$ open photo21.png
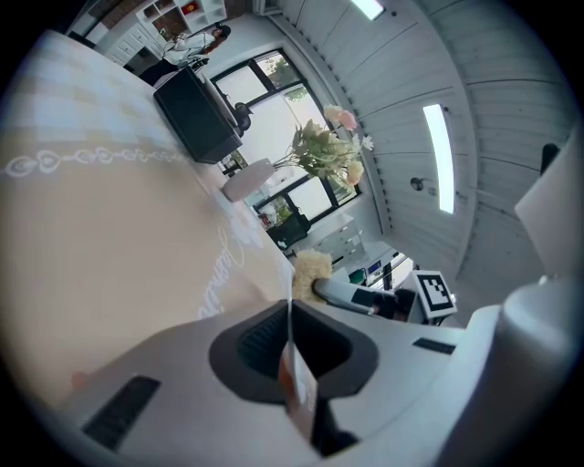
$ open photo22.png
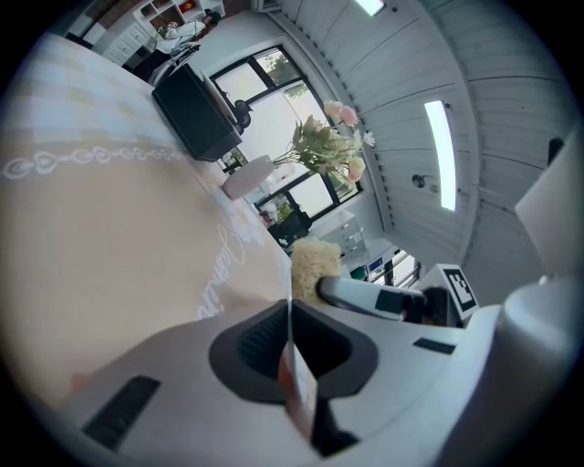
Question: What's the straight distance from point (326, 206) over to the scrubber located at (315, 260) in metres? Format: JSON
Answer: {"value_m": 2.81}

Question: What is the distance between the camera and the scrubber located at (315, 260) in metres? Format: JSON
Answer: {"value_m": 0.13}

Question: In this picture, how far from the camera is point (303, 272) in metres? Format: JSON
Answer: {"value_m": 0.13}

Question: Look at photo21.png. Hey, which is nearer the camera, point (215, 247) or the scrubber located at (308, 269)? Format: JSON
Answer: {"value": "point (215, 247)"}

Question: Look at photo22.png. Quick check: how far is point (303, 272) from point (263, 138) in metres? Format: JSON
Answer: {"value_m": 2.59}

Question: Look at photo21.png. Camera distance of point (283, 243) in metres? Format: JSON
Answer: {"value_m": 2.26}

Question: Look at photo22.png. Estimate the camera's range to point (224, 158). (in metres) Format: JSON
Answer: {"value_m": 1.93}

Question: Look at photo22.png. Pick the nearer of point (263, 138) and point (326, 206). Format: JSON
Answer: {"value": "point (263, 138)"}

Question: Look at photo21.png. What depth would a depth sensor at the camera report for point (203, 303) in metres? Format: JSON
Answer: {"value_m": 0.09}

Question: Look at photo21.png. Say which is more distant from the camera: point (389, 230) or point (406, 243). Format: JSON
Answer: {"value": "point (389, 230)"}

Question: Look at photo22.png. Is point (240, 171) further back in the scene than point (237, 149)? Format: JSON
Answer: {"value": false}

